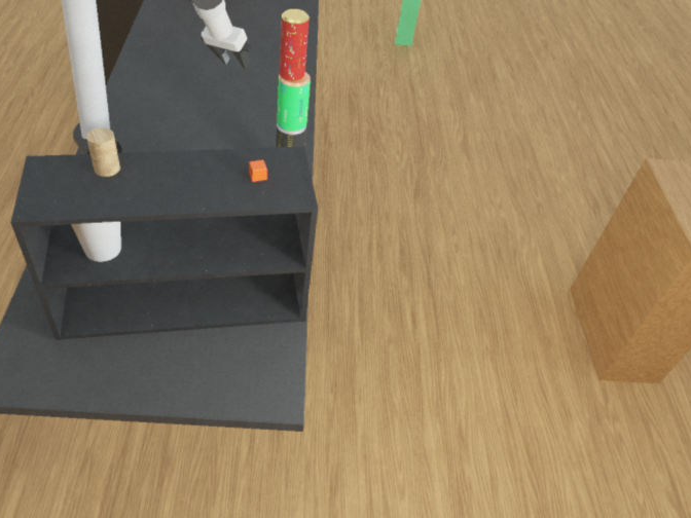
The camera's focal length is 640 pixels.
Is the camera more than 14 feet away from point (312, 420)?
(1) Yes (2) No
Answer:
2
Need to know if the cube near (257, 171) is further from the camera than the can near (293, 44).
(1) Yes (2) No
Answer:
2
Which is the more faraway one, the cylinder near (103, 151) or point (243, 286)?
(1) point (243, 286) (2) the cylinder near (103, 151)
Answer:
1
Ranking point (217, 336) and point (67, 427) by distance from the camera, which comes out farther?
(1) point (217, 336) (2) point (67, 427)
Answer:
2
